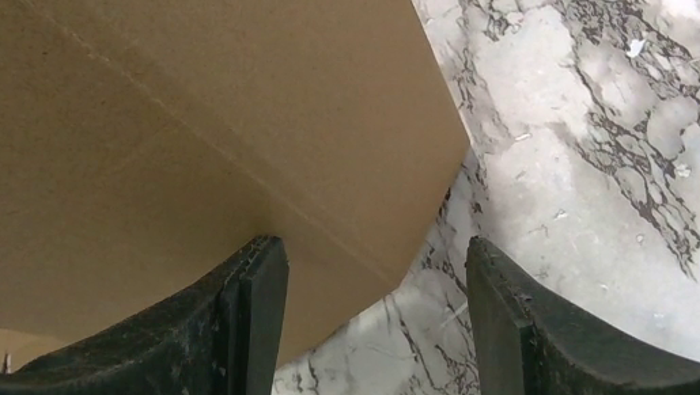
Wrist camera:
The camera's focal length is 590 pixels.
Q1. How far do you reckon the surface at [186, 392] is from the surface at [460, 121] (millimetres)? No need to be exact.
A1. 165 mm

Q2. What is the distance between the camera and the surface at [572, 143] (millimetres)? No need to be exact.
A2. 222 mm

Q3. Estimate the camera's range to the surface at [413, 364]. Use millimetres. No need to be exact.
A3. 218 mm

